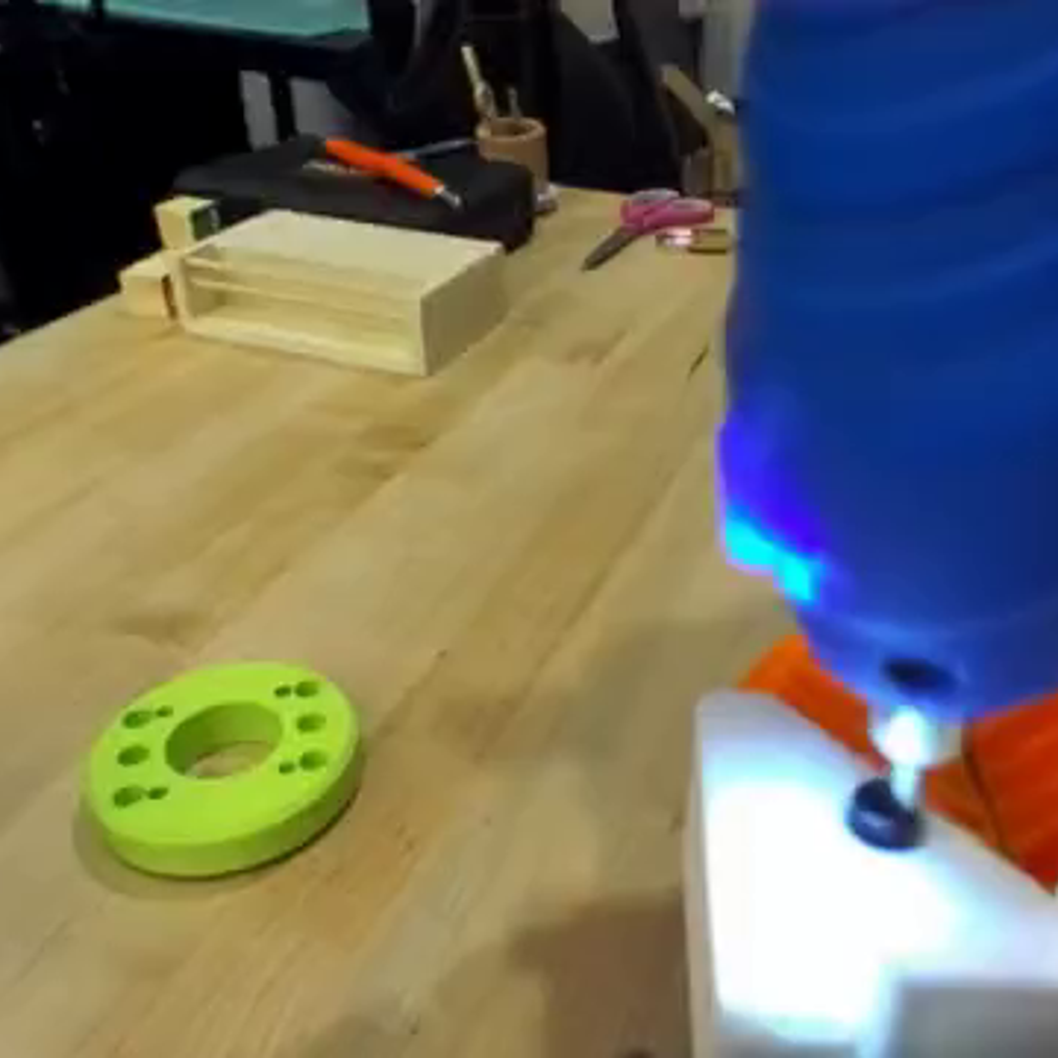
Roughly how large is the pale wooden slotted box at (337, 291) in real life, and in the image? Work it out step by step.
Actual span ≈ 21.4 cm
Opposite edges: (171, 267), (499, 315)
Span in pixels = √((499 − 171)² + (315 − 267)²) = 331 px
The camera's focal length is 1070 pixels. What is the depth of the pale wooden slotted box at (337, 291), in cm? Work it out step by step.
Depth = focal length × actual span ÷ span in pixels = 1070 × 21.4 ÷ 331 = 69.2 cm
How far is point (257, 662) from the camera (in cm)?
42.8
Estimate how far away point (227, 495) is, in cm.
53.8
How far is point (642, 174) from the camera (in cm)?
145.6
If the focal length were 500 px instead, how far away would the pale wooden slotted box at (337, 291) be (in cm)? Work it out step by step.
Depth = focal length × actual span ÷ span in pixels = 500 × 21.4 ÷ 331 = 32.3 cm
